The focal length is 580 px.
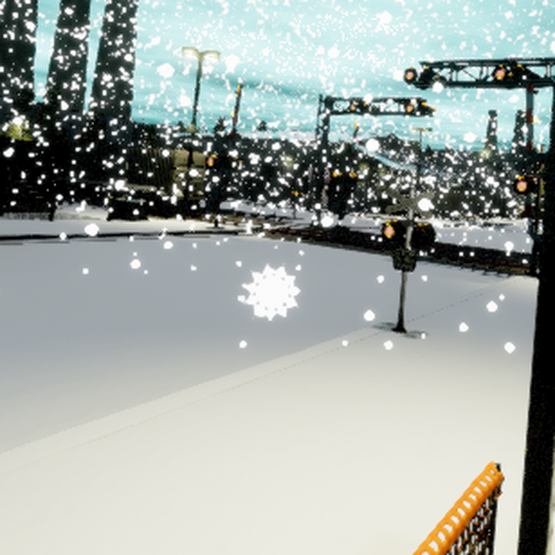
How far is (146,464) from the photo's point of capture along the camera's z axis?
19.9 ft

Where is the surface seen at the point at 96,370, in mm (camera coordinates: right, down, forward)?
(-2541, 1231, 9408)

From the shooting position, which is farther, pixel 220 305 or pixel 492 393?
pixel 220 305

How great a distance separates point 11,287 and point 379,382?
9881 mm

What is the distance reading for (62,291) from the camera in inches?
582

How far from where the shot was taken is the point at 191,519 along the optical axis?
203 inches

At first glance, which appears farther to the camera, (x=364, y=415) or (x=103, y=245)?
(x=103, y=245)

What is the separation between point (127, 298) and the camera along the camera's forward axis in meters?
14.4

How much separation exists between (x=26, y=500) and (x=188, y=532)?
139 cm

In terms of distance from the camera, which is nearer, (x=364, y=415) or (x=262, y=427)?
(x=262, y=427)

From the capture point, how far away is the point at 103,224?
28.8 metres

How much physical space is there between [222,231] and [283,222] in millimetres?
9455

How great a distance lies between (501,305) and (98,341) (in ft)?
32.3

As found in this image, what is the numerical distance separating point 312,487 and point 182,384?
145 inches

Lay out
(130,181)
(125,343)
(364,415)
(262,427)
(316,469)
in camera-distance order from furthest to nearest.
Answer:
(130,181) > (125,343) > (364,415) > (262,427) > (316,469)

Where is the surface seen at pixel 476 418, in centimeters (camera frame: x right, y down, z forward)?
(252, 172, 737)

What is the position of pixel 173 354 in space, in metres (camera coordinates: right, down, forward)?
(-1.61, 1.15, 10.37)

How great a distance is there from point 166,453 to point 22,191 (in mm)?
31025

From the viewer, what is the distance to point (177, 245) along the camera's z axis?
24.9 meters

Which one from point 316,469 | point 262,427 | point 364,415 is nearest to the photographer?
point 316,469

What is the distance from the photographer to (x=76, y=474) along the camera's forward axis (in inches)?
229

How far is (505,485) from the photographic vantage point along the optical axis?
5.77 m

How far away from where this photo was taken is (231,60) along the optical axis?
6788 millimetres
